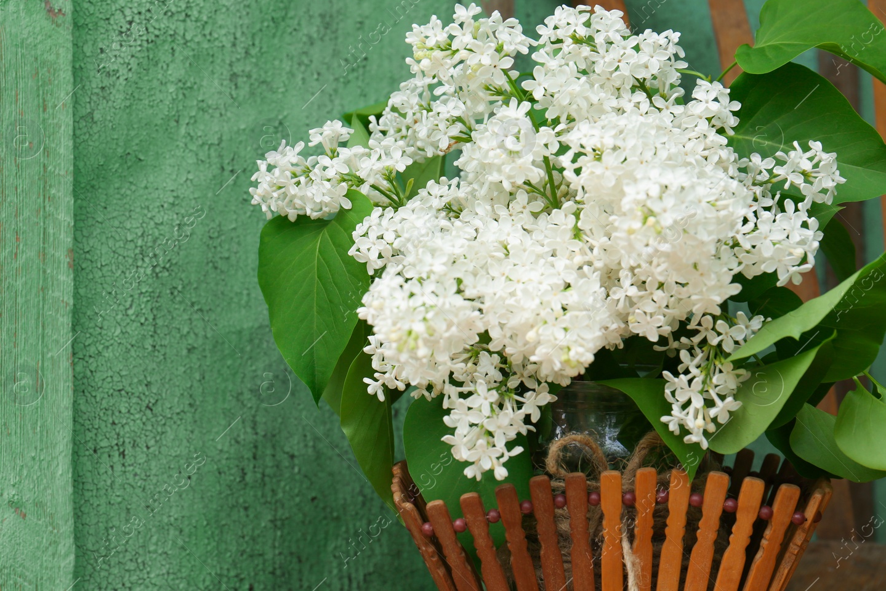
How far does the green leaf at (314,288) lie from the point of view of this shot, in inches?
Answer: 16.6
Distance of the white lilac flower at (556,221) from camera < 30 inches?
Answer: Yep.
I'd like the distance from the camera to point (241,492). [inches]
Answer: 20.2
